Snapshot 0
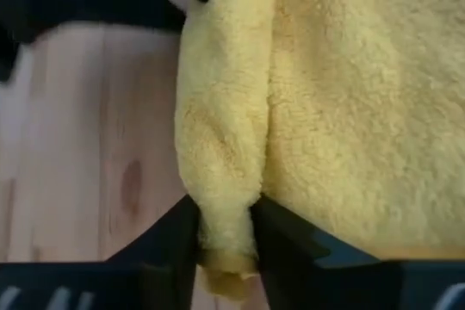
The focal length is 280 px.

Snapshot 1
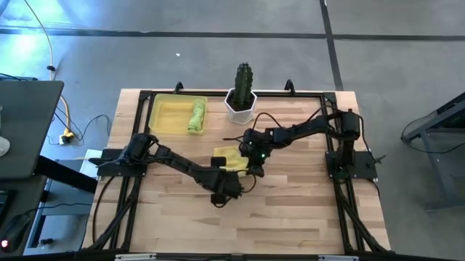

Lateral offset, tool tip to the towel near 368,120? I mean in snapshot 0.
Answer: Right: 4.3 cm.
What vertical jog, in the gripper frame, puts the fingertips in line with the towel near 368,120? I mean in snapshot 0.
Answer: Up: 3.5 cm.
